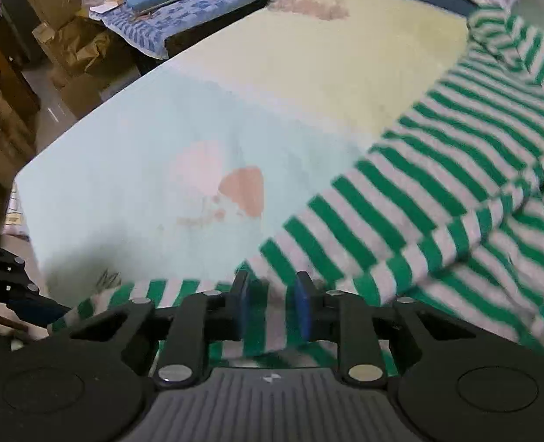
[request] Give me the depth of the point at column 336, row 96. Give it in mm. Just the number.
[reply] 247
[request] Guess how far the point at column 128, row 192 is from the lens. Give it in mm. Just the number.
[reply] 228
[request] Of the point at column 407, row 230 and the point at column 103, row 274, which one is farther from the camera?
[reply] point at column 103, row 274
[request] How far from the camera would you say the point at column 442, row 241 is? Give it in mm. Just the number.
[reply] 145
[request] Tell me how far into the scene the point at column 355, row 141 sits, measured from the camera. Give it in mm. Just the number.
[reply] 215
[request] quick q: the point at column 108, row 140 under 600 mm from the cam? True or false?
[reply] true
